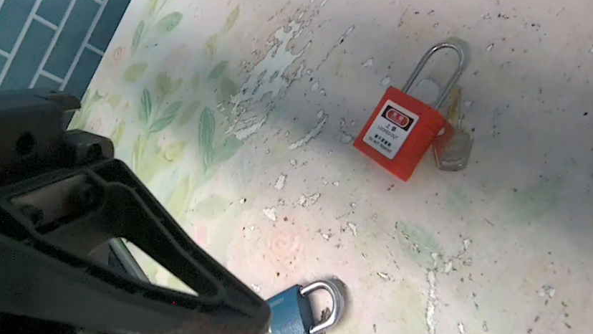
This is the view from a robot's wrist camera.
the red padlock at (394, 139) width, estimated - 3 centimeters
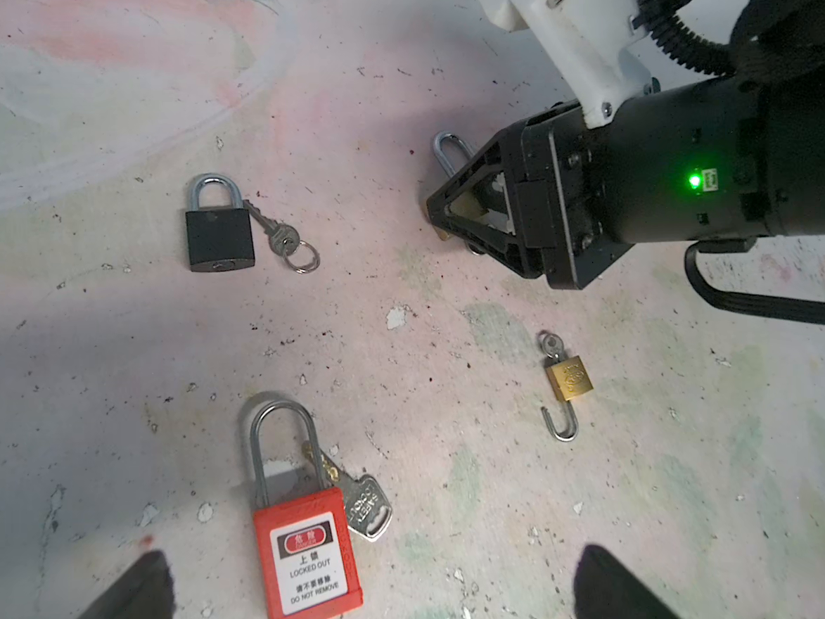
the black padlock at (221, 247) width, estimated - 3 centimeters
